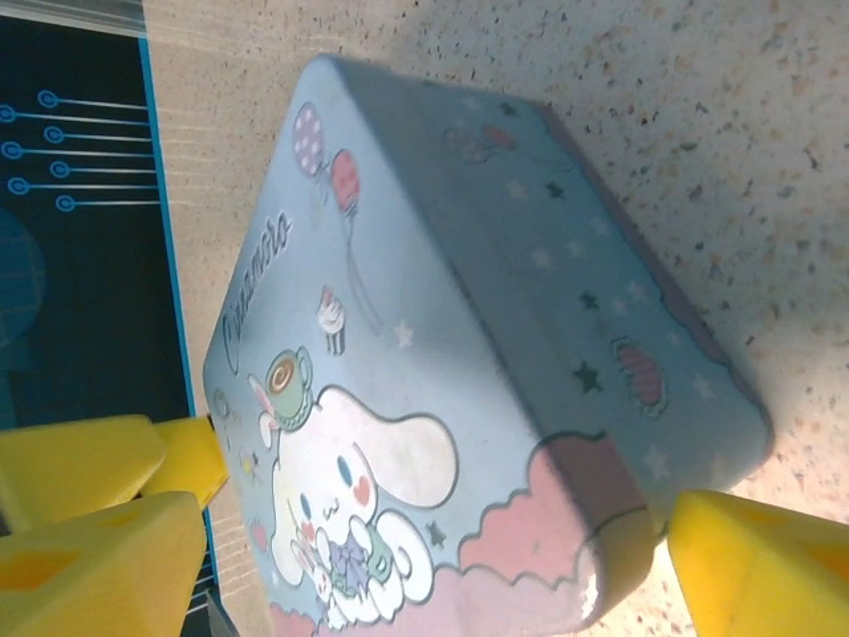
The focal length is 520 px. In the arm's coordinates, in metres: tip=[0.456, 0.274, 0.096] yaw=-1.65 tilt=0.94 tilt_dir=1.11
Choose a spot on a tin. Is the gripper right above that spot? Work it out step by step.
Tin: at (438, 398)
Spot straight below the gripper: (457, 507)
Error right in the picture ≈ -0.005 m
Error up in the picture ≈ 0.020 m
Picture right, in the arm's axes = (cos(yaw), sin(yaw)) = (cos(-1.65), sin(-1.65)) = (-0.079, -0.997)
Picture up, in the arm's axes = (-sin(yaw), cos(yaw)) = (0.997, -0.079)
Move = error right × picture right + error up × picture up = -0.005 × (-0.079, -0.997) + 0.020 × (0.997, -0.079) = (0.020, 0.003) m
Goal = tip + move = (0.456, 0.274) + (0.020, 0.003) = (0.476, 0.277) m
Distance to move = √(0.020² + 0.003²) = 0.02022 m
Lined up (within 0.02 m)? 0.02022 ≥ 0.02, so no
